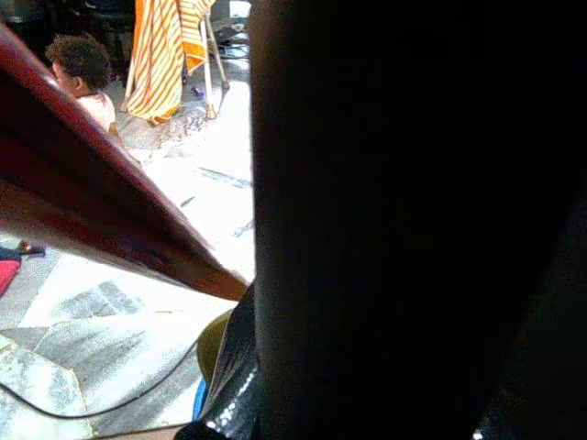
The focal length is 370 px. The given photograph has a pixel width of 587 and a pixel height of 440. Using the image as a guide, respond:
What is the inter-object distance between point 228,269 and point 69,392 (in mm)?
874

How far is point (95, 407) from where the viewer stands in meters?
0.764

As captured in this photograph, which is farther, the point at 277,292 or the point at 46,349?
the point at 46,349

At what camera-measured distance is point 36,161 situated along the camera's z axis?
60 millimetres

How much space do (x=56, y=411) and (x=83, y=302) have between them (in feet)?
0.902

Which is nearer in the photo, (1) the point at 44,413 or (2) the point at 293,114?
(2) the point at 293,114

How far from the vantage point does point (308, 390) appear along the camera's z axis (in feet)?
0.222

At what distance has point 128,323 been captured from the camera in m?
0.923

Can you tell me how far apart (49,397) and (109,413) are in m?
0.138

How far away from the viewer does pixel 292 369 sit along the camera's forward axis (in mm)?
68

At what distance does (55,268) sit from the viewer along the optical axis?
1.046m

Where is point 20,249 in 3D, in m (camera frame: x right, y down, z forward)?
(-0.798, 0.097, 1.079)

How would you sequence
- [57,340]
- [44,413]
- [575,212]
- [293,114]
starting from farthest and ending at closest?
1. [57,340]
2. [44,413]
3. [575,212]
4. [293,114]

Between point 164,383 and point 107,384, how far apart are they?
0.121m

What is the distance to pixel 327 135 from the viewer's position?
5.5cm

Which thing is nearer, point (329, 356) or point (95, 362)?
point (329, 356)

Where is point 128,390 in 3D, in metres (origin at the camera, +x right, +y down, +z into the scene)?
(-0.355, 0.376, 0.796)

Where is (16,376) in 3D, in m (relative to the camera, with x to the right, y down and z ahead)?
(-0.601, 0.347, 0.802)

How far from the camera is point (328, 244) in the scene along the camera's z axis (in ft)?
0.190

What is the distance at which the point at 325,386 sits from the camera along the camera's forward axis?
0.066m

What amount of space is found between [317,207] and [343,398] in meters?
0.036

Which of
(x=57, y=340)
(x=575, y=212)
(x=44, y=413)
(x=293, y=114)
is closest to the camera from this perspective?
(x=293, y=114)

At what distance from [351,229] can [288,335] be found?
24 mm
